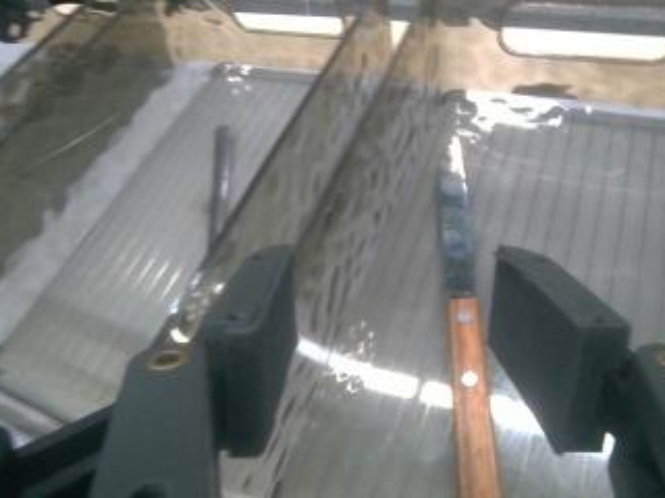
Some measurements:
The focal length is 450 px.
Operator: Quick one: depth of the point at (393, 223)? Give it in cm. A rough figure will do. Digits only.
Robot: 24
Operator: Which sits in front relative to the camera, the point at (445, 418) or the point at (240, 428)?
Robot: point at (240, 428)
Operator: Find the depth of the point at (487, 426). Give it in cm. A rough figure will do. Digits only.
Robot: 17
Operator: So how far away from us is the point at (92, 443) in this picture? Give it in cm. A rough figure will do. Digits only.
Robot: 6
Operator: Between the point at (240, 428) and the point at (92, 443), what's the distance? Give it in cm. A rough figure will do. Digits only.
Robot: 2
Operator: Between the point at (125, 281) and the point at (96, 167), how far is it? Give it in cm. A rough figure will do. Digits only.
Robot: 8
Operator: How far is the point at (487, 426) away from the point at (445, 418)? Give it in cm. A rough figure will do. Digits only.
Robot: 2
Operator: Estimate the distance from the camera to the point at (96, 167). Give it in cm. A rough figure will do. Digits only.
Robot: 29
